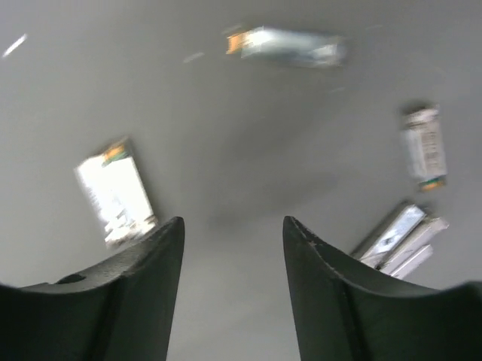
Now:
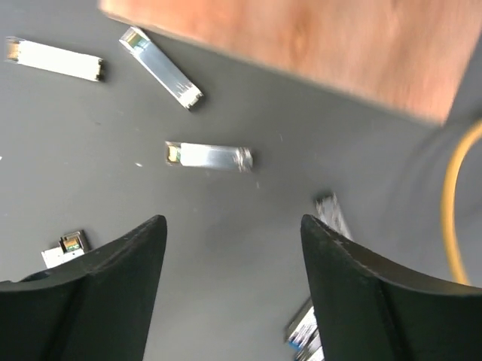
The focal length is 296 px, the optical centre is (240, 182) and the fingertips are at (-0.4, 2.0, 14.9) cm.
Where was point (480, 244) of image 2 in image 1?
out of view
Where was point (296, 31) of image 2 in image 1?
out of view
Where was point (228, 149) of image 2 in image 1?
[312, 37]
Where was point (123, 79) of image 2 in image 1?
out of view
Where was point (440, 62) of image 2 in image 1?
out of view
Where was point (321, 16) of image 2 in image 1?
out of view
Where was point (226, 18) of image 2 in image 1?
out of view
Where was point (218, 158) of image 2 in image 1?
[298, 48]
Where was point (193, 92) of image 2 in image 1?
out of view
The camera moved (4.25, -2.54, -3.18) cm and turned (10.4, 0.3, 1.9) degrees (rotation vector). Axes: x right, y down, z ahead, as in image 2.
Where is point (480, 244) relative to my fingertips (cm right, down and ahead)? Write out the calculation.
Same point in image 1: out of view, so can't triangulate
Estimated depth ≈ 21.8 cm
Right of the camera ≈ 18.0 cm
Down from the camera ≈ 4.6 cm
From the fingertips = (right, down, depth) - fingertips = (18.0, 4.6, 21.8) - (-0.4, 2.0, 14.9) = (18.4, 2.6, 6.9) cm
Is that point where the fingertips would close? no
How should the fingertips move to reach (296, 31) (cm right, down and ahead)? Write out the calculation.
Same point in image 1: out of view, so can't triangulate
Estimated depth ≈ 17.4 cm
Right of the camera = (x - centre x) × depth / focal length = (296 - 240) × 17.4 / 296 = 3.3 cm
Down from the camera = (y - centre y) × depth / focal length = (31 - 182) × 17.4 / 296 = -8.9 cm
From the fingertips = (right, down, depth) - fingertips = (3.3, -8.9, 17.4) - (-0.4, 2.0, 14.9) = (3.7, -10.9, 2.5) cm
Is that point where the fingertips would close? no
